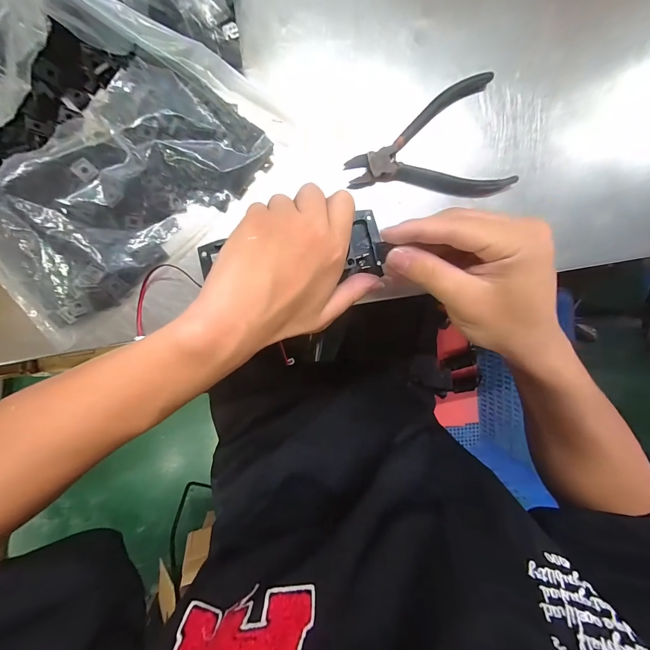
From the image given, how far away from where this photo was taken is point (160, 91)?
0.690 ft

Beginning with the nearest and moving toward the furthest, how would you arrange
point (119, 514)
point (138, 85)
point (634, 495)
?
1. point (138, 85)
2. point (634, 495)
3. point (119, 514)

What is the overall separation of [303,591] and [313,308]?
16.9 centimetres

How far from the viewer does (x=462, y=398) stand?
1032mm

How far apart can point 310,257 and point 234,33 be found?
190mm

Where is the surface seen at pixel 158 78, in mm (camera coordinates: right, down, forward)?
(-117, -173, 210)

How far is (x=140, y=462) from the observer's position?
1074mm

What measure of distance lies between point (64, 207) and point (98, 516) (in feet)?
3.932

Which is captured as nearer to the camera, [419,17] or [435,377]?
[419,17]

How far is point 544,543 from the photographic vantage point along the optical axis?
0.644 feet

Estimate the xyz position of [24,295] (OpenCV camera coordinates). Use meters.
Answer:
(-0.215, -0.021, 0.214)

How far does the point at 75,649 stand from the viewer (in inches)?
6.14

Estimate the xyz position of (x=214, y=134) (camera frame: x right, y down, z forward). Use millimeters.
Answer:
(-83, -143, 224)

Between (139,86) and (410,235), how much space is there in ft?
0.696

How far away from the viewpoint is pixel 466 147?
28.7 centimetres

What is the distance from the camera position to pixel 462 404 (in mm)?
1030

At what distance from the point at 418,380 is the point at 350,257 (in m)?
0.281

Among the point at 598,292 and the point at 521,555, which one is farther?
the point at 598,292

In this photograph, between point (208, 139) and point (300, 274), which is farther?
point (208, 139)

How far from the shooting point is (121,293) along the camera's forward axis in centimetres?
23.3

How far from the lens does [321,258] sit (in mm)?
189

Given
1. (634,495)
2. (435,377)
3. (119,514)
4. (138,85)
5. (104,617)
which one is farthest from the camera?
(119,514)

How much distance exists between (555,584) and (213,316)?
0.250 meters
